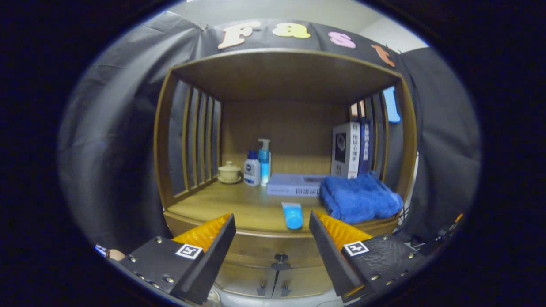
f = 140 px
**Who is nearer to the camera, the flat box seen at 295,184 or the lidded cup seen at 229,172?**
The flat box

**Looking at this photo, is the small blue tube seen at 292,215 or the countertop seen at 234,203 farther from where the picture was taken?**
The countertop

**How far away from the viewer does pixel 162,91 sit, in cm?**
23.0 centimetres

